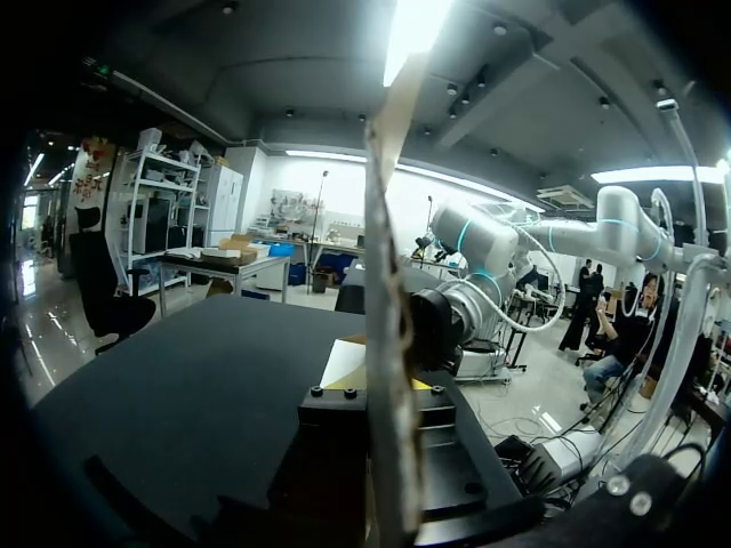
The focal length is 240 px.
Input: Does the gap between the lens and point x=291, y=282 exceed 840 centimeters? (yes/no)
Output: no
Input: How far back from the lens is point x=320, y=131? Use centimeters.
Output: I'd say 383.7 centimeters.
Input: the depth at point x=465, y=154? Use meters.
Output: Depth: 4.085 meters.
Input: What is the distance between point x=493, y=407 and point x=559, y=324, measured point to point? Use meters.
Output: It comes to 3.757 meters.
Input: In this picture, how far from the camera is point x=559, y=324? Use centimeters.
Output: 381.8 centimeters.
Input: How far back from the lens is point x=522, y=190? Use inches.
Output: Approximately 168.0 inches.
